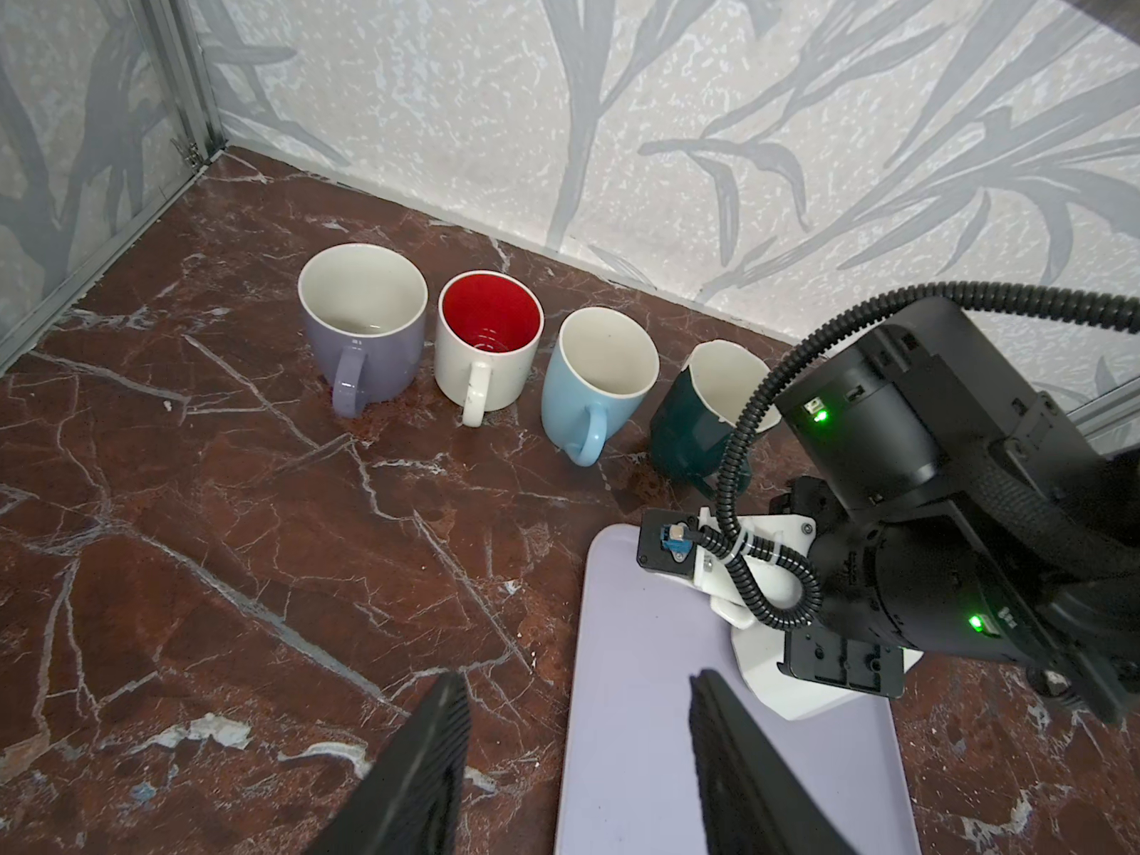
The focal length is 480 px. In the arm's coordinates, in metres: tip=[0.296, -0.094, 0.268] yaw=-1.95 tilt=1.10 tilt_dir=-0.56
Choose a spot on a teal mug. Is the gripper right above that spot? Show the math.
Teal mug: at (692, 422)
Spot straight below the gripper: (439, 758)
Offset right in the image ≈ 0.154 m
Offset up in the image ≈ 0.205 m
Image right, in the arm's axes = (cos(yaw), sin(yaw)) = (cos(-1.95), sin(-1.95)) = (-0.370, -0.929)
Image up, in the arm's axes = (-sin(yaw), cos(yaw)) = (0.929, -0.370)
Move = offset right · image right + offset up · image up = 0.154 · (-0.370, -0.929) + 0.205 · (0.929, -0.370) = (0.133, -0.219) m
New position = tip + move = (0.296, -0.094) + (0.133, -0.219) = (0.429, -0.313) m
Distance to move = √(0.133² + (-0.219)²) = 0.256 m
Lined up (within 0.02 m)? 0.256 ≥ 0.02, so no
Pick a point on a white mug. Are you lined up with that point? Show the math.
White mug: at (489, 307)
Spot straight below the gripper: (439, 758)
Offset right in the image ≈ -0.010 m (as if seen from straight overhead; perspective puts the point's pixel right of the landing spot)
Offset up in the image ≈ 0.310 m
Image right, in the arm's axes = (cos(yaw), sin(yaw)) = (cos(-1.95), sin(-1.95)) = (-0.370, -0.929)
Image up, in the arm's axes = (-sin(yaw), cos(yaw)) = (0.929, -0.370)
Move = offset right · image right + offset up · image up = -0.010 · (-0.370, -0.929) + 0.310 · (0.929, -0.370) = (0.292, -0.105) m
New position = tip + move = (0.296, -0.094) + (0.292, -0.105) = (0.588, -0.199) m
Distance to move = √(0.292² + (-0.105)²) = 0.310 m
Lined up (within 0.02 m)? 0.310 ≥ 0.02, so no
